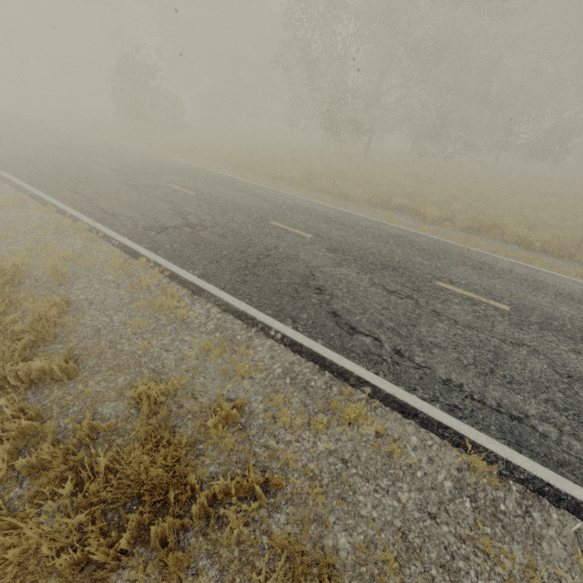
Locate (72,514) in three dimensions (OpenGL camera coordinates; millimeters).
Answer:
(-2089, -2124, -2779)

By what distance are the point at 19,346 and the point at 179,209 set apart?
597 cm

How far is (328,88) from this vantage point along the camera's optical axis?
77.2 ft

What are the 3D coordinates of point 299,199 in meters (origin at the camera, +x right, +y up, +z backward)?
(0.31, 3.75, -11.82)

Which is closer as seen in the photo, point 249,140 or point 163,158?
point 163,158

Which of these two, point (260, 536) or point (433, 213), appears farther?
point (433, 213)

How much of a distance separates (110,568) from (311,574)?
1.69 meters

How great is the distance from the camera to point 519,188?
60.8 feet

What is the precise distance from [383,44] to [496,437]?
25118 millimetres

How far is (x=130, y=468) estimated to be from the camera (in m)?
2.72

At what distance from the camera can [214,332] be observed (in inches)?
197

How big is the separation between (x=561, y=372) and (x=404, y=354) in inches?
101

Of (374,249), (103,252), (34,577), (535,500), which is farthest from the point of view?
(374,249)

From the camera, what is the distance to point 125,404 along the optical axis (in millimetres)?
3750

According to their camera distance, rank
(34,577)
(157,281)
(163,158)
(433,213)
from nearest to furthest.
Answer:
(34,577), (157,281), (433,213), (163,158)

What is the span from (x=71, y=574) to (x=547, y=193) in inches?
991

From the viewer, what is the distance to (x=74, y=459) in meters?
3.00

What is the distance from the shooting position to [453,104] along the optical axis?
21047 millimetres

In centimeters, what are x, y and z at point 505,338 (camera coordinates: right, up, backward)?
(390, -86, -533)

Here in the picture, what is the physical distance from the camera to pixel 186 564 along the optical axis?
250cm

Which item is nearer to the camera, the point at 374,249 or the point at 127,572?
the point at 127,572

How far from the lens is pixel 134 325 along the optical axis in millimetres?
4961
